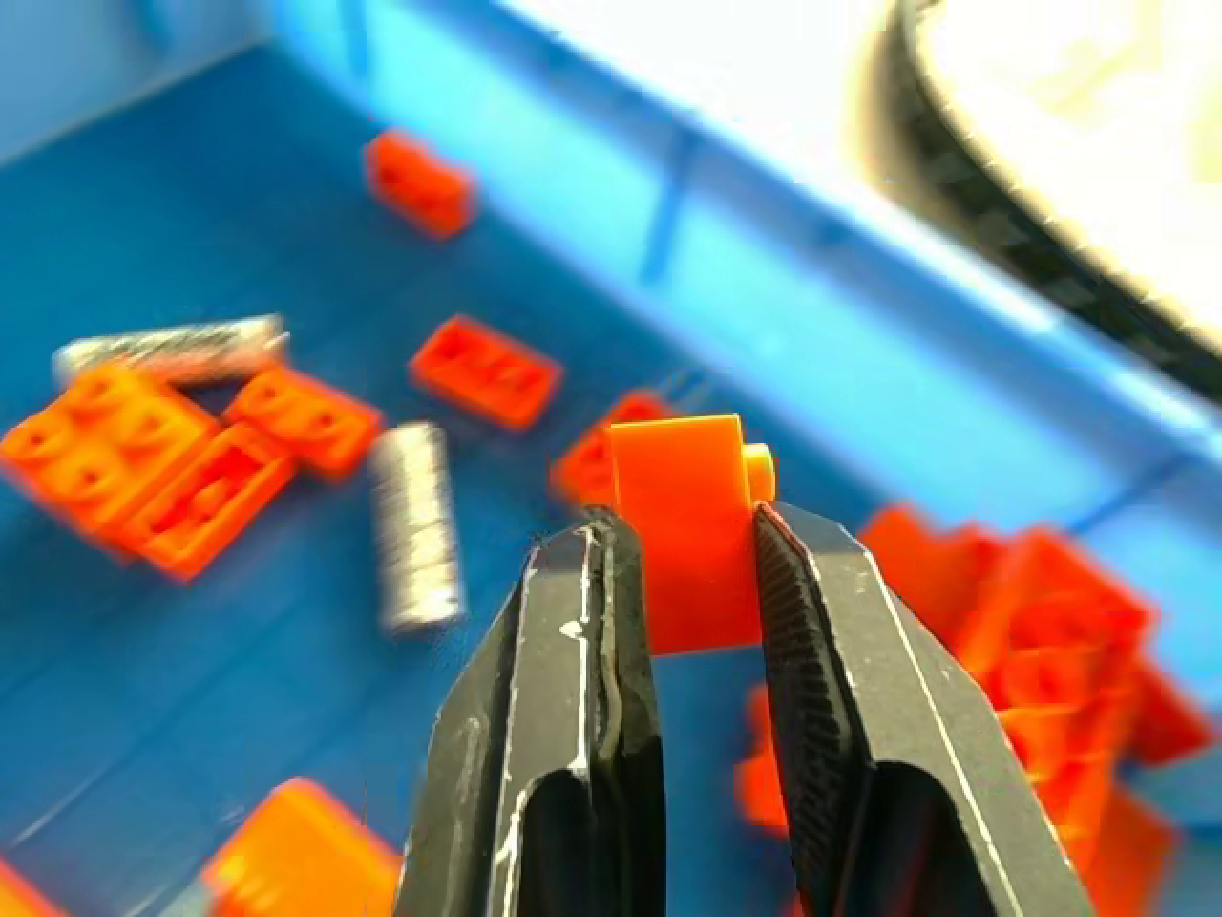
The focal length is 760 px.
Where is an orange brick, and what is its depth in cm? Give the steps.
Location: (684, 516)
Edges: (687, 416), (708, 650)
Apparent size = √((708 - 687)² + (650 - 416)²) = 235 px
Real size ≈ 3.1 cm
Distance = focal length · real size / apparent size = 760 · 3.1 / 235 = 10.0 cm
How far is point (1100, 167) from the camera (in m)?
0.256
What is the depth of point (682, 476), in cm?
10.0
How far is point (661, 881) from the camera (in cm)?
6.5
